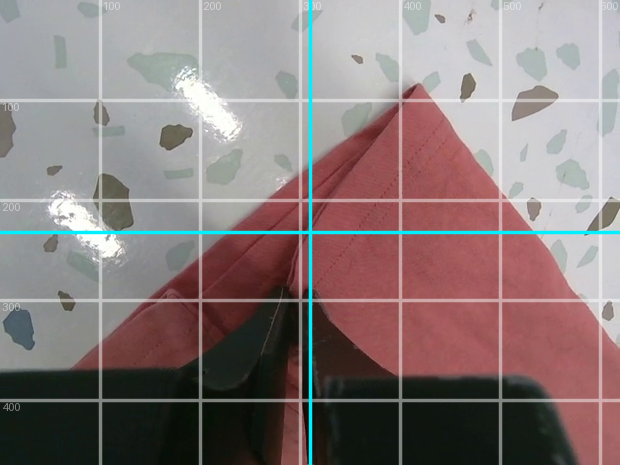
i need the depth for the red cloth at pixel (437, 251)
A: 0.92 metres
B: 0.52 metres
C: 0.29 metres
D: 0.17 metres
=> D
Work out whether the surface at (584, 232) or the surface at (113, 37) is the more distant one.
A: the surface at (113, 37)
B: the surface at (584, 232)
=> B
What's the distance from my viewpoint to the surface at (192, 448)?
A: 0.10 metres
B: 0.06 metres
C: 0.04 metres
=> C
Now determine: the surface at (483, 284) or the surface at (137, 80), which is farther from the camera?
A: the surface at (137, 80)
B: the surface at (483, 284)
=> B
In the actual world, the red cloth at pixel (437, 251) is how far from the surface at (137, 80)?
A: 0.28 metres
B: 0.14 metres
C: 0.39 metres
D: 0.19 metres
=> B
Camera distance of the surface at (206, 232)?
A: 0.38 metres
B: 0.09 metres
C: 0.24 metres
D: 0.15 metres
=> D
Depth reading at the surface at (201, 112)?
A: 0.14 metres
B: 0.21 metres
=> A
